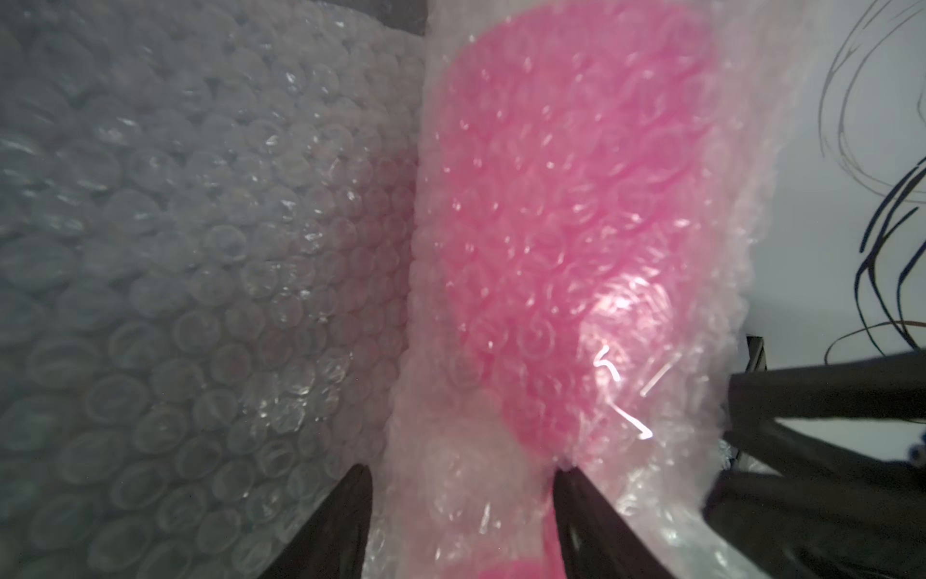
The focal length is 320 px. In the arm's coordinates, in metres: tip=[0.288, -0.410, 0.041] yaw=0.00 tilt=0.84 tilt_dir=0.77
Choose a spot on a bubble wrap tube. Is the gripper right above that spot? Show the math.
Bubble wrap tube: pixel (603, 121)
Going straight down, the gripper lands at: (416, 447)
Gap right in the picture ≈ 0.003 m
Gap up in the picture ≈ 0.082 m
Picture right, in the arm's axes = (cos(yaw), sin(yaw)) = (cos(0.00), sin(0.00)) = (1.000, 0.000)
Picture up, in the arm's axes = (-sin(yaw), cos(yaw)) = (0.000, 1.000)
Move = gap right * picture right + gap up * picture up = 0.003 * (1.000, 0.000) + 0.082 * (0.000, 1.000) = (0.003, 0.082) m
Target = tip + move = (0.288, -0.410) + (0.003, 0.082) = (0.291, -0.328) m
Distance to move = sqrt(0.003^2 + 0.082^2) = 0.082 m
Lined up (within 0.02 m)? 0.082 >= 0.02, so no
